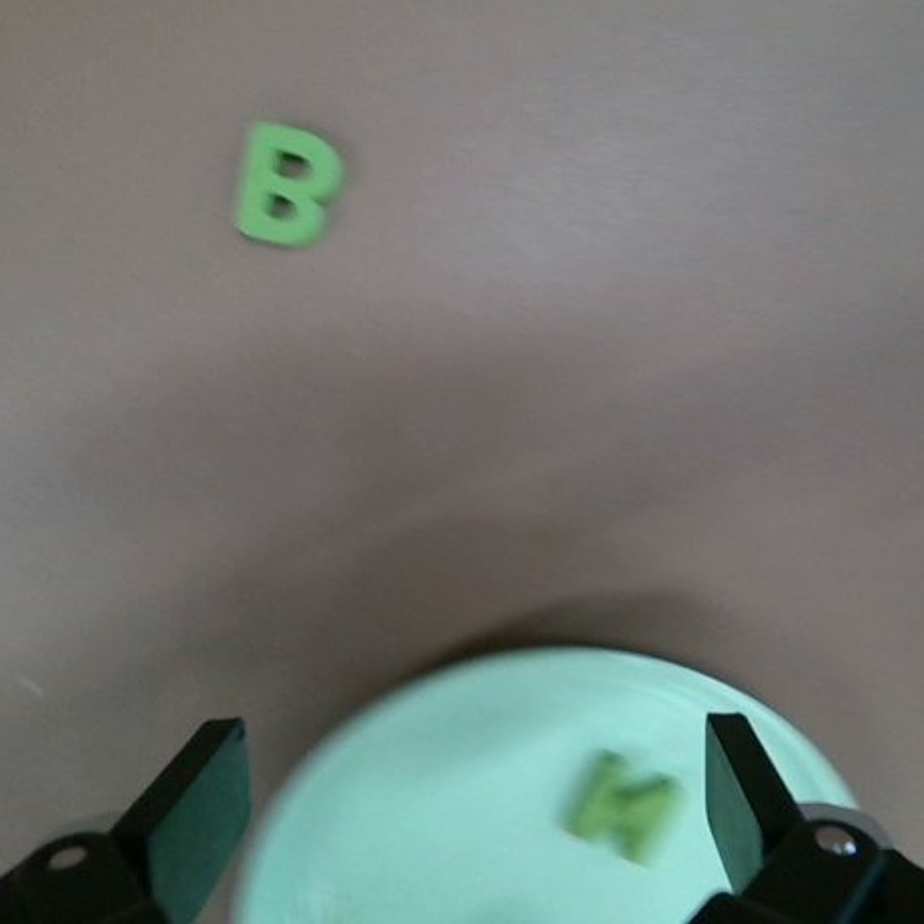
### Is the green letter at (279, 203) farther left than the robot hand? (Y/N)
Y

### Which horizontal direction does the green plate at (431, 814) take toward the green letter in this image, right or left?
left

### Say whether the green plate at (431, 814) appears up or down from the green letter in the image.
down

